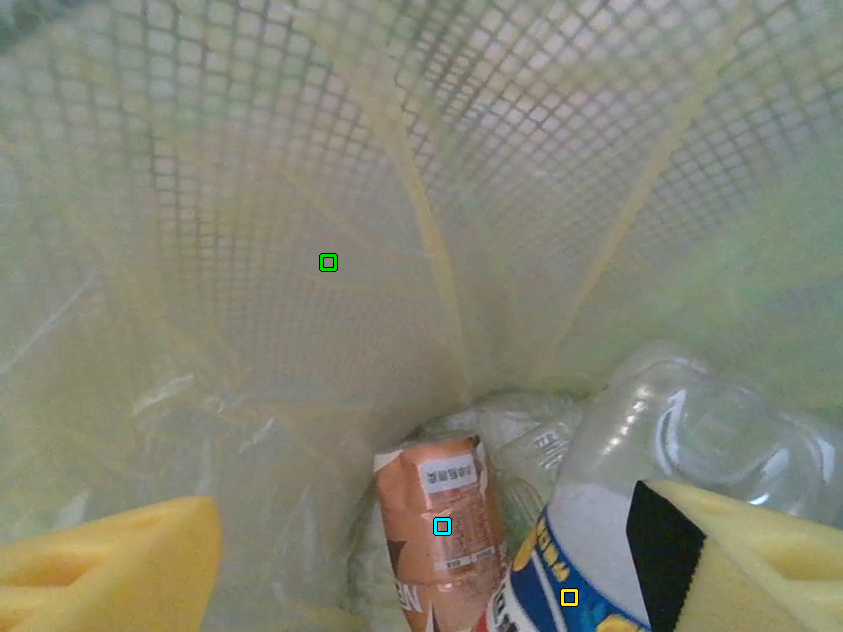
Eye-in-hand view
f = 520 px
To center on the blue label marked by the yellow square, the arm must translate right.
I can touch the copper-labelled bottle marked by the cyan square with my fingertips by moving 0.9 cm right, 11.4 cm down and 9.8 cm forward.
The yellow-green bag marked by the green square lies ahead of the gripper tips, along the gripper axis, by 3.7 cm.
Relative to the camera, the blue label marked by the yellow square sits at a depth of 14.7 cm.
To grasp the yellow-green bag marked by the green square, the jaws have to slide left.
